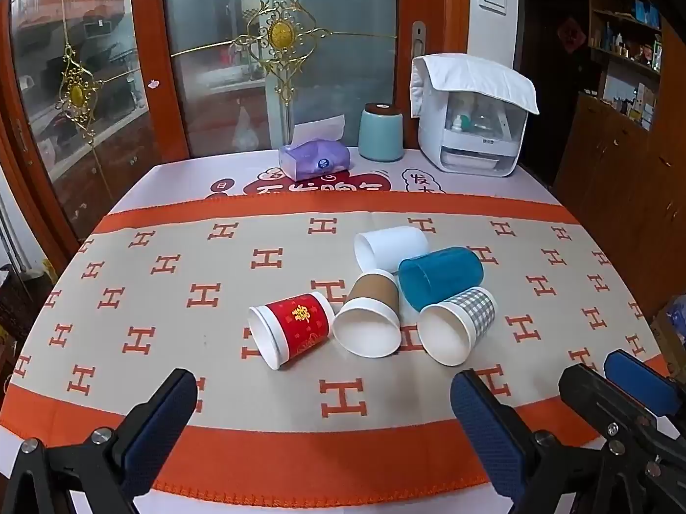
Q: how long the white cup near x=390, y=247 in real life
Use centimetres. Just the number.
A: 10.4
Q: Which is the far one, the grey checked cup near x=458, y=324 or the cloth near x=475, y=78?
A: cloth
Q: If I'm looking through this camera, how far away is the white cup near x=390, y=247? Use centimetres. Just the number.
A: 37.9
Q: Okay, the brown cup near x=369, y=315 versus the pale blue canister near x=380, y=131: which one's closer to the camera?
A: brown cup
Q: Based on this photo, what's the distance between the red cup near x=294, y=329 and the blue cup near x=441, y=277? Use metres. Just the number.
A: 0.183
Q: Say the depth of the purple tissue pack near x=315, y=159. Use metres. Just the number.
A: 0.599
